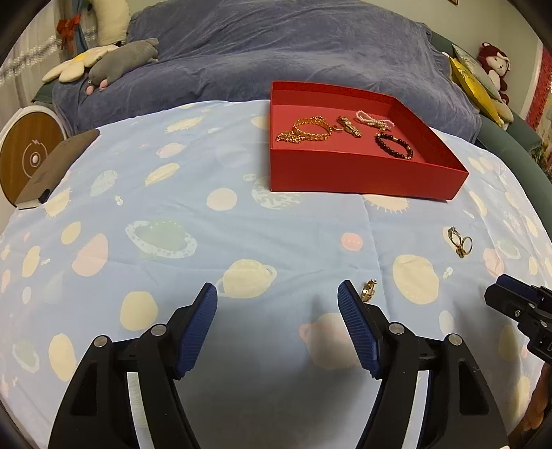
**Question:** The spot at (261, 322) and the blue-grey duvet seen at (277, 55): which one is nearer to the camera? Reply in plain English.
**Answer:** Weighing the spot at (261, 322) against the blue-grey duvet seen at (277, 55) for camera distance, the nearer is the spot at (261, 322).

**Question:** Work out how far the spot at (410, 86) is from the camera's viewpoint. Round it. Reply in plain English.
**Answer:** The camera is separated from the spot at (410, 86) by 68 centimetres.

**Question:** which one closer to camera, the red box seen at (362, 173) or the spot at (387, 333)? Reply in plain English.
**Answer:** Of the red box seen at (362, 173) and the spot at (387, 333), the one in front from the camera's view is the spot at (387, 333).

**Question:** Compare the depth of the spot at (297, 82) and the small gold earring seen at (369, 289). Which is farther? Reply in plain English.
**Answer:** Looking at the spot at (297, 82) and the small gold earring seen at (369, 289), the one further back is the spot at (297, 82).

